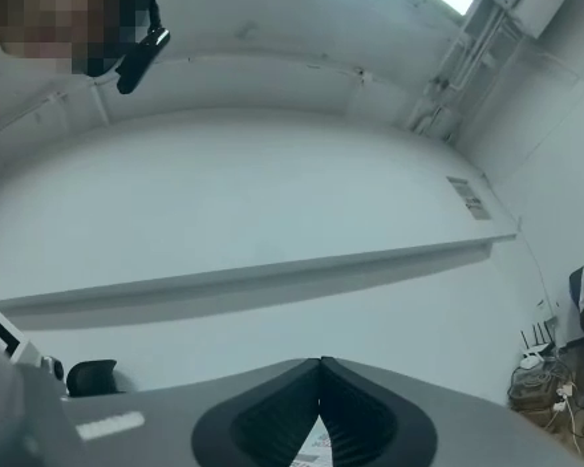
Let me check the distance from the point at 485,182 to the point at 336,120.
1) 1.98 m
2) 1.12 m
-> 1
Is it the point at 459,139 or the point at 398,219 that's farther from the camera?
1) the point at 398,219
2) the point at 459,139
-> 2
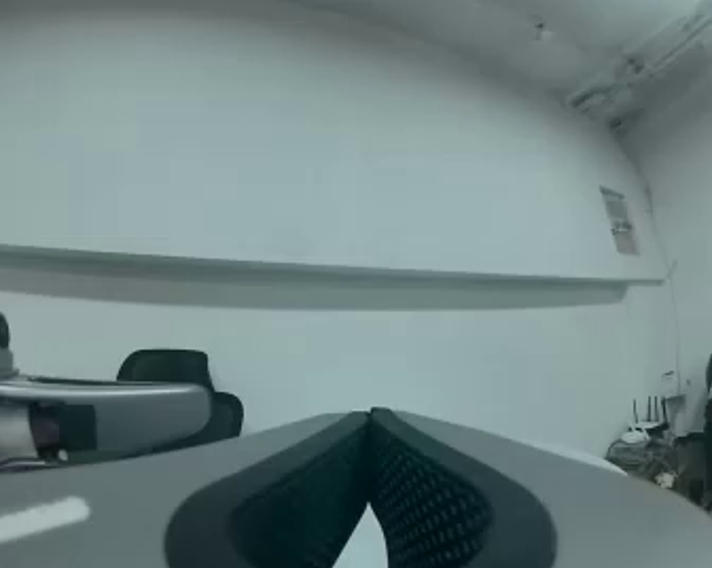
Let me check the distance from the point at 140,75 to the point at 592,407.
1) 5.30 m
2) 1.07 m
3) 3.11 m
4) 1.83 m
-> 3
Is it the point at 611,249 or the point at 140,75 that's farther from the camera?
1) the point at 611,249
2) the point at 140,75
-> 1
